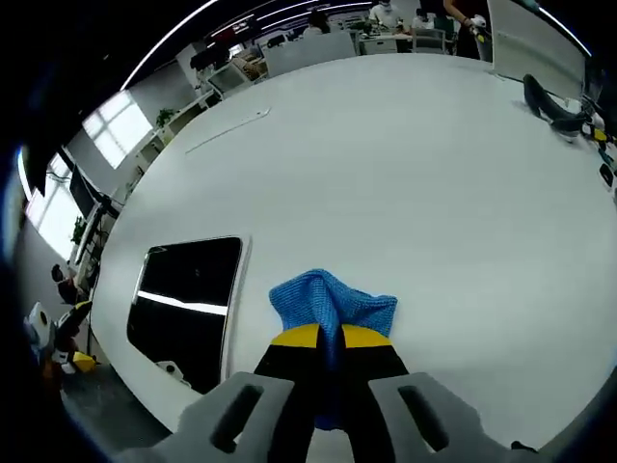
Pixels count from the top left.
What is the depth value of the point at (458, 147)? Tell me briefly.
I'd say 18.7 cm.

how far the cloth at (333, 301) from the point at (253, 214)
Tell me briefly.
Just about 14.2 cm.

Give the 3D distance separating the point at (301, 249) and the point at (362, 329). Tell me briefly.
I get 9.0 cm.

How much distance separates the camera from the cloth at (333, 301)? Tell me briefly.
11.3 cm, roughly.

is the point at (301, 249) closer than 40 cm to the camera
Yes.

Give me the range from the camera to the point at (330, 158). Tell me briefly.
It's about 22.9 cm away.

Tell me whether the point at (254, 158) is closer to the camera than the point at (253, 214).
No.

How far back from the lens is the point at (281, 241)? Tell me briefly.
Roughly 18.1 cm from the viewpoint.

